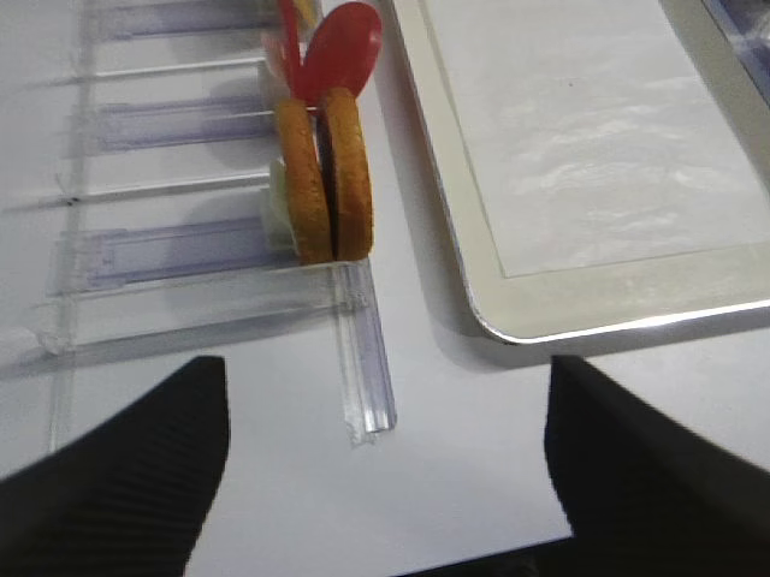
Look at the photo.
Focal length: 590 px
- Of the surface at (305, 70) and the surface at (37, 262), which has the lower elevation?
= surface at (37, 262)
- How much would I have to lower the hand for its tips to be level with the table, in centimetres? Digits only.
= 21.4
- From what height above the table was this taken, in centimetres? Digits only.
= 33.3
